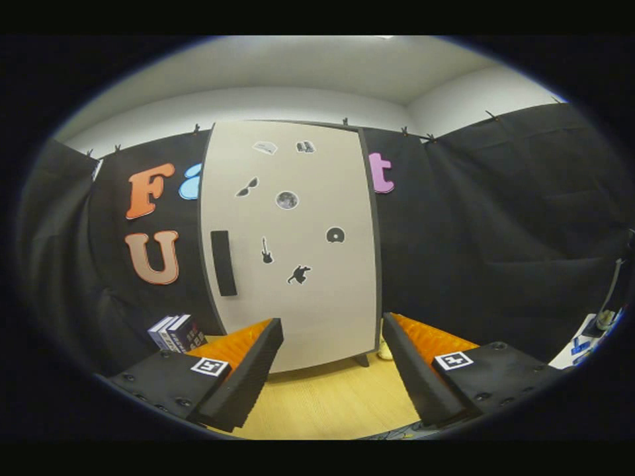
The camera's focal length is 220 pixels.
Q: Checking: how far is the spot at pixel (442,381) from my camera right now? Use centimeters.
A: 5.6 cm
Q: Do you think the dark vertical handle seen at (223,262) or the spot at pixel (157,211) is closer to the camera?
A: the dark vertical handle seen at (223,262)
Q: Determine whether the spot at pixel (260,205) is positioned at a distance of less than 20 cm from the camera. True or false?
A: false
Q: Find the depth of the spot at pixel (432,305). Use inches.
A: 42.3 in
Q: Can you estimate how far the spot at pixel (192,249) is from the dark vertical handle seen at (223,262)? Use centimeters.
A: 64.3 cm
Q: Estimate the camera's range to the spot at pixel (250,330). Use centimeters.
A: 12.5 cm
